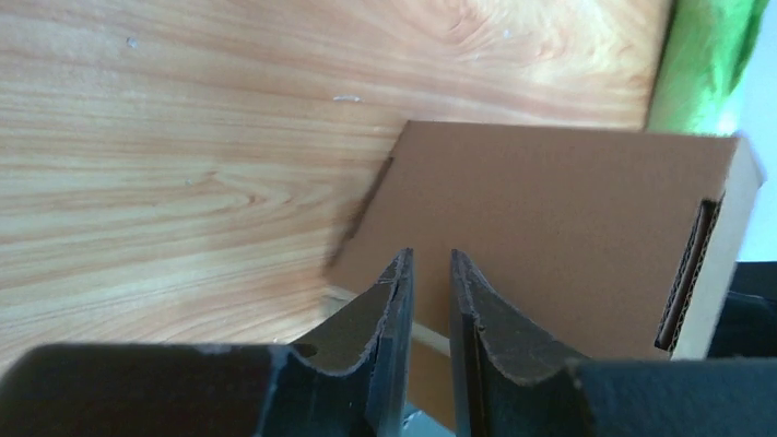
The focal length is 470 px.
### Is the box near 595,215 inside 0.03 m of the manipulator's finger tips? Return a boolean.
False

